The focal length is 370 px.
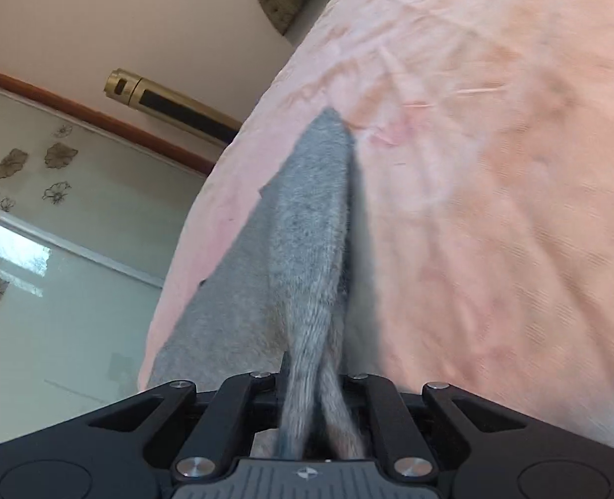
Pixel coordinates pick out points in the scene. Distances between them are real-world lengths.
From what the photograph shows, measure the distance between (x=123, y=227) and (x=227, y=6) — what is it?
3.198 feet

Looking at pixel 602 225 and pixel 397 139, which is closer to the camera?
pixel 602 225

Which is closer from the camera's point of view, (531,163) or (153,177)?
(531,163)

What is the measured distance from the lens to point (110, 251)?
1.185m

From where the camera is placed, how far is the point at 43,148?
1279mm

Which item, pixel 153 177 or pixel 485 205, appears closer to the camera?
pixel 485 205

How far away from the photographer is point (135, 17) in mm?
1234

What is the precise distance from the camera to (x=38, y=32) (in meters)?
1.182

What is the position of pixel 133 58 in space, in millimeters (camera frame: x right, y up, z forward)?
(-772, 867, 1370)

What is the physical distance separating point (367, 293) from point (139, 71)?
1693 mm

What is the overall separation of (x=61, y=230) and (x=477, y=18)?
4.457 feet

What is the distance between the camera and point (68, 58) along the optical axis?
1317mm

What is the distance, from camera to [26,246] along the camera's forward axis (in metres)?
0.966

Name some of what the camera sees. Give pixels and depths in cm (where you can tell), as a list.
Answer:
- glass wardrobe door (13, 238)
- gold standing air conditioner (171, 104): 132.2 cm
- pink sheet (533, 189): 10.5 cm

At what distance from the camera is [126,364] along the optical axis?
95.9 cm

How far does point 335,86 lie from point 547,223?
291 mm

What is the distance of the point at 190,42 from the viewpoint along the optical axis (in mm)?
1342

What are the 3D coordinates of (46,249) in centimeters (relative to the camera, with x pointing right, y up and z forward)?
(-86.4, 1.7, 101.0)
